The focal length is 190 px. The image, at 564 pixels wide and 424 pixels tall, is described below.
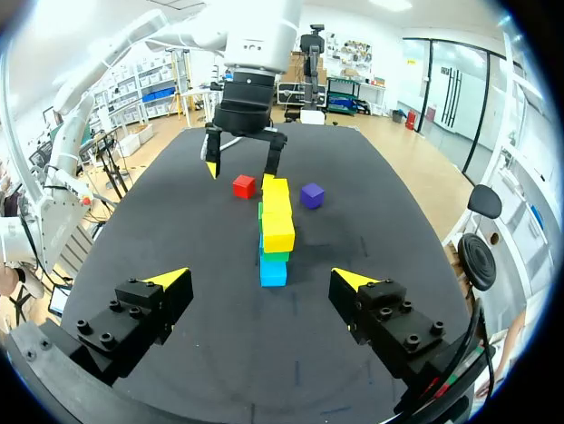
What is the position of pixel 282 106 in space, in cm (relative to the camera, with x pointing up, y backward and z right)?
(217.3, -355.2, 3.9)

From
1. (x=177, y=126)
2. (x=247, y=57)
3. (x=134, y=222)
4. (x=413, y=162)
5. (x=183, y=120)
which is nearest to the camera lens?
(x=247, y=57)

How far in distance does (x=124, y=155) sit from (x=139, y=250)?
2.94m

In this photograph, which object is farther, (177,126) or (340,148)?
(177,126)

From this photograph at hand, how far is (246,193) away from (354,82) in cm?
434.1

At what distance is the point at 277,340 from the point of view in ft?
0.59

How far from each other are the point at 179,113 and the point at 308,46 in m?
3.01

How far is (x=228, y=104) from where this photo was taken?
226mm

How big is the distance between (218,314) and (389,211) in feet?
1.12

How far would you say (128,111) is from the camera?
302.2 centimetres

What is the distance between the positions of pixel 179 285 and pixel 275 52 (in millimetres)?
261

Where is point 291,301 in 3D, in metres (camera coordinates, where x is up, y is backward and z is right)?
(-0.110, -0.216, 0.013)

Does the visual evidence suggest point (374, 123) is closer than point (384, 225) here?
No

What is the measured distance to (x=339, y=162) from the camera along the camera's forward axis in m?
0.46

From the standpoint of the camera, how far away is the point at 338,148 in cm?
52.1

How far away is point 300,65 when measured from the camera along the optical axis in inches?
114.54

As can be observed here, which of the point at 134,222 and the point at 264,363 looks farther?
the point at 134,222

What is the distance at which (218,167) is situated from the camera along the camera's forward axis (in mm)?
329

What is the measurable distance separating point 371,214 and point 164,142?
2984 mm

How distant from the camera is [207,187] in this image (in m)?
0.37

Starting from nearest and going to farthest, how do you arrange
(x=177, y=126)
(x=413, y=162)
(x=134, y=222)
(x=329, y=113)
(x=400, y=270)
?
(x=400, y=270) → (x=134, y=222) → (x=413, y=162) → (x=177, y=126) → (x=329, y=113)

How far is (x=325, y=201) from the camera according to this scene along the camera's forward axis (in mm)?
354

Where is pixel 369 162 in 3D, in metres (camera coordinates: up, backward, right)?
(0.130, -0.472, 0.240)
